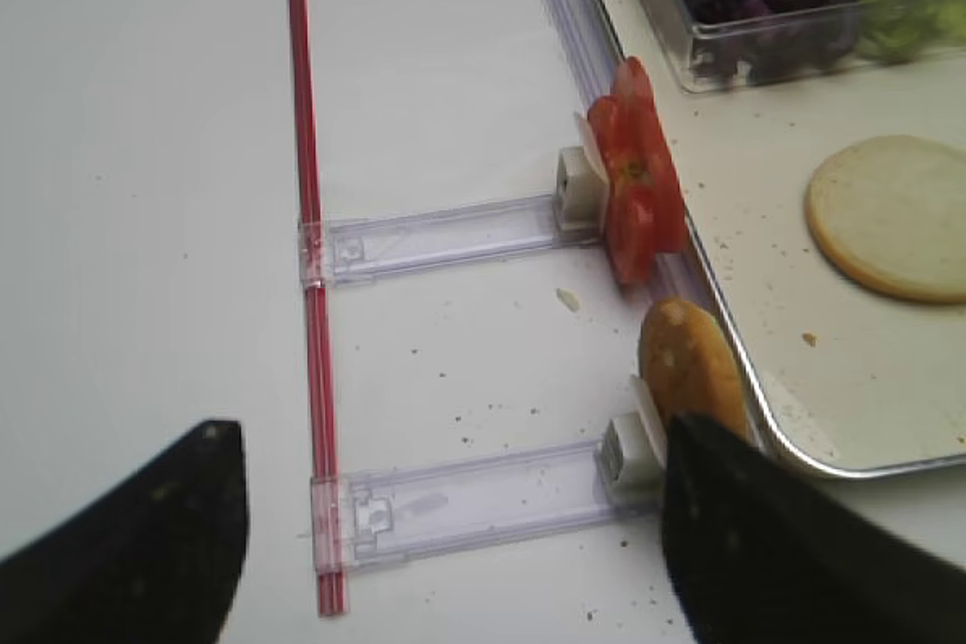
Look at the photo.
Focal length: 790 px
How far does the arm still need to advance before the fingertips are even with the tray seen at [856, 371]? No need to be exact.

21 centimetres.

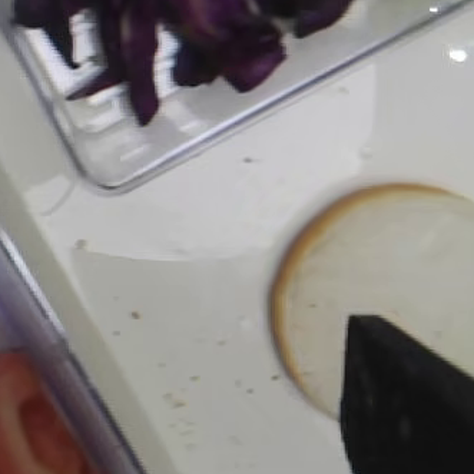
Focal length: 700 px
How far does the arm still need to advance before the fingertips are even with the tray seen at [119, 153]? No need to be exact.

12 centimetres.

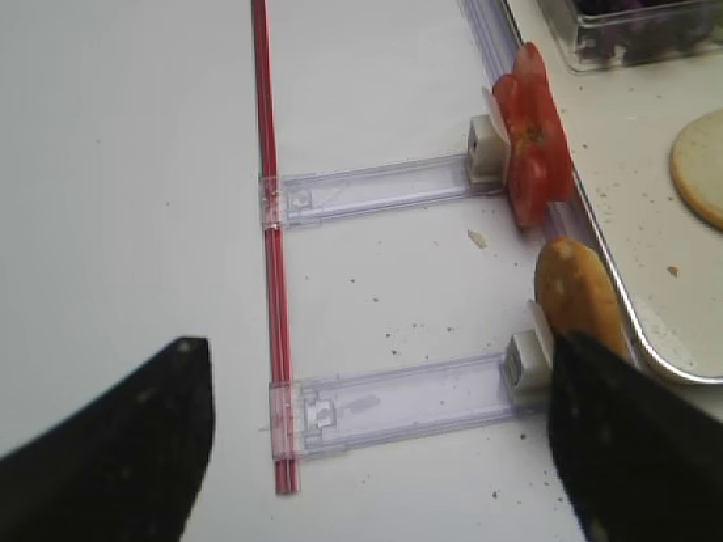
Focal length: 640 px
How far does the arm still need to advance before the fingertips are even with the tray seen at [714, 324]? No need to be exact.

20 centimetres.

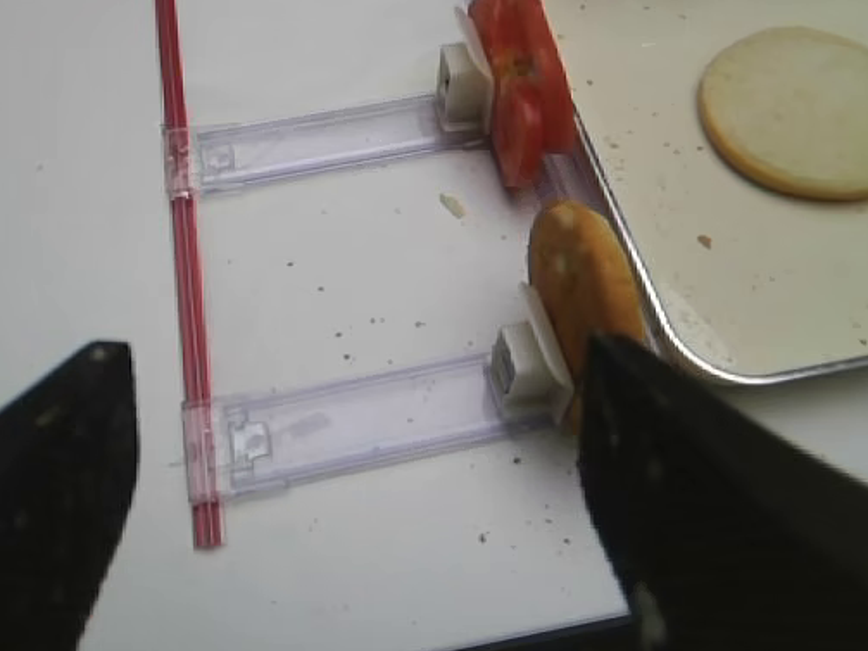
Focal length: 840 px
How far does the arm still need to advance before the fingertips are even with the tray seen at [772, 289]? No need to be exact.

21 centimetres.

